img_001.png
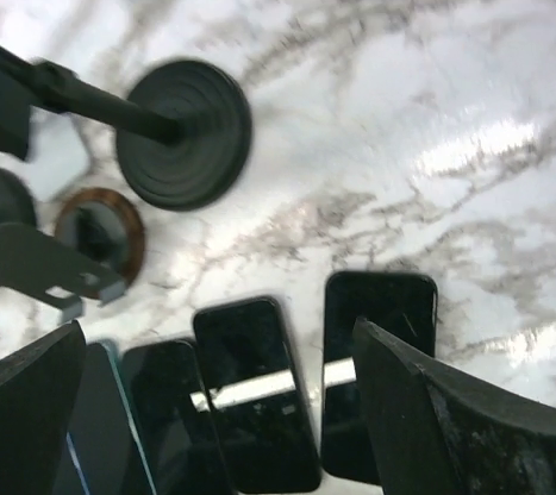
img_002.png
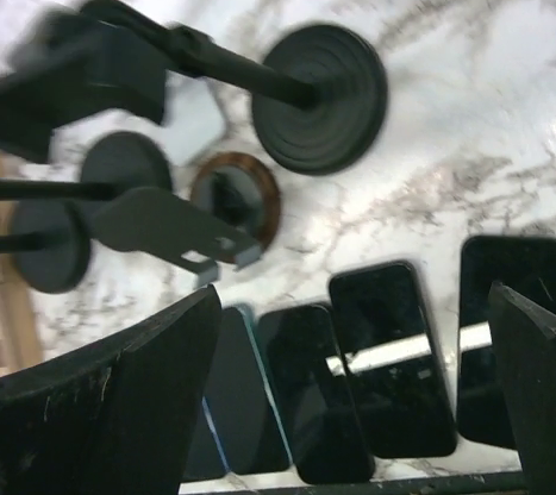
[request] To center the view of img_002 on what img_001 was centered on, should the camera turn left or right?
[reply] right
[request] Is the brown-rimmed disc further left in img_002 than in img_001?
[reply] no
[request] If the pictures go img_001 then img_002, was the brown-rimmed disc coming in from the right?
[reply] no
